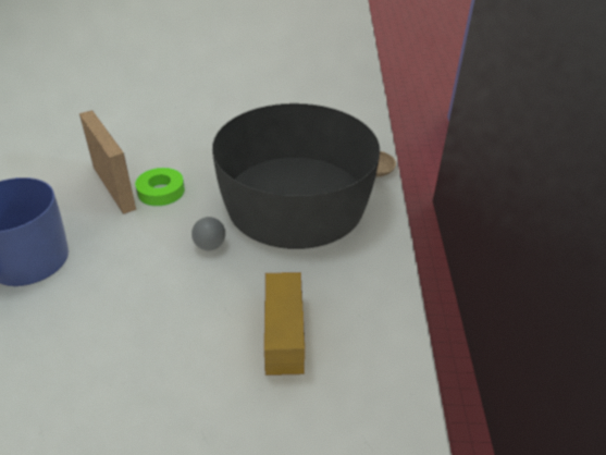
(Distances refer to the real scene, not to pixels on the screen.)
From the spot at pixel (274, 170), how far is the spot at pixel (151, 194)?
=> 18cm
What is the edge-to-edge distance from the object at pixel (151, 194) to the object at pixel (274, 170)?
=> 6cm
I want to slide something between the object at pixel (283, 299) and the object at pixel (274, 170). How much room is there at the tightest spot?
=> 7cm
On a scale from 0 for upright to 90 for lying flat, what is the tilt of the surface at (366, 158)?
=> 7°
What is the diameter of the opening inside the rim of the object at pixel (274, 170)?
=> 22cm
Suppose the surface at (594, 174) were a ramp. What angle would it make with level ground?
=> 90°
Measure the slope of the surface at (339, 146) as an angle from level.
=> 82°
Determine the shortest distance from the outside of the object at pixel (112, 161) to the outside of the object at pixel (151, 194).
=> 1cm
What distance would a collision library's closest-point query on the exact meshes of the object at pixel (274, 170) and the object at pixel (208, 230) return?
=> 2cm
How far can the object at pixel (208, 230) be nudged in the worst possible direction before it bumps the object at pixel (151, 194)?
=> 8cm
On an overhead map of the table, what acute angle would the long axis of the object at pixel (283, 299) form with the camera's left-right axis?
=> 88°
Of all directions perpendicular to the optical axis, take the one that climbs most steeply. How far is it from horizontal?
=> 48°
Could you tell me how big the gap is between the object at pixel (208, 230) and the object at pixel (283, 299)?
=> 9cm
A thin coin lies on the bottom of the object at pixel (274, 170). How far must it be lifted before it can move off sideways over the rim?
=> 9cm
